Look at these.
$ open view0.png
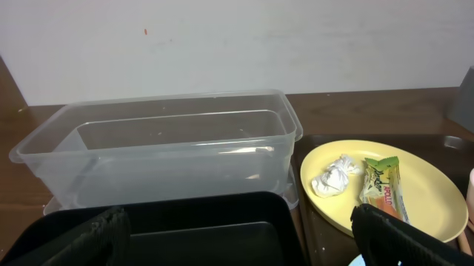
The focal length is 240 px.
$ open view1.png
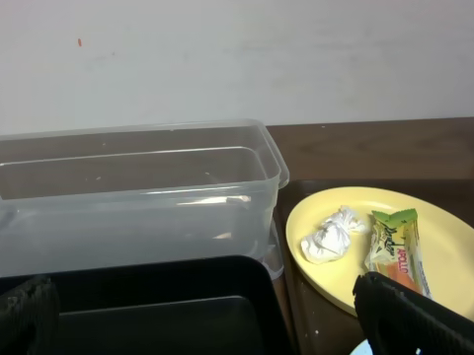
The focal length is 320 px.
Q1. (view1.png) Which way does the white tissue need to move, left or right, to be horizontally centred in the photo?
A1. left

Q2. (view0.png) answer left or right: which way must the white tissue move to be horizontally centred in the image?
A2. left

